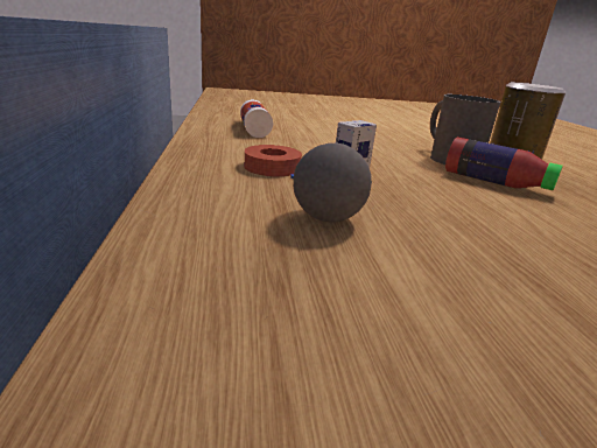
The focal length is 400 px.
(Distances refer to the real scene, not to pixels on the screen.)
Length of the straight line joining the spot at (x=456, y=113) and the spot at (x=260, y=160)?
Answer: Roughly 27 cm.
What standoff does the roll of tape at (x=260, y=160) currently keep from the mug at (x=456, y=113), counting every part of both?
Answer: Roughly 21 cm.
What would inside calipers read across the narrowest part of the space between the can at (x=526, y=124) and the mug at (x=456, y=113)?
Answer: Roughly 2 cm.
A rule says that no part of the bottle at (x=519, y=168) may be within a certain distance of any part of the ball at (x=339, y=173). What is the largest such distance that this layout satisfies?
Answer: Roughly 20 cm.
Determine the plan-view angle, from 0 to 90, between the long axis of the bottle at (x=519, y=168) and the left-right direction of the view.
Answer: Roughly 37°.
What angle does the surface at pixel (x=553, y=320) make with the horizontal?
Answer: Roughly 0°.
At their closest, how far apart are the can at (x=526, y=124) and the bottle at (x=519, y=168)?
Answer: Roughly 7 cm.
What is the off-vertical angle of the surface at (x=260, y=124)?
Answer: Roughly 0°.
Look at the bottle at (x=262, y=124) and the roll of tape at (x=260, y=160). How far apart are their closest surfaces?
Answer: Roughly 11 cm.
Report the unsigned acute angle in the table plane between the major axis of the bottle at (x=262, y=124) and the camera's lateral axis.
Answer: Roughly 78°.
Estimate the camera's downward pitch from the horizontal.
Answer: Roughly 25°.
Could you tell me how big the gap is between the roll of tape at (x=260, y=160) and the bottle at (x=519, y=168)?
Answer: Roughly 18 cm.
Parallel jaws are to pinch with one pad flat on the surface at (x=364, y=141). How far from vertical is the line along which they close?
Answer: Roughly 90°.
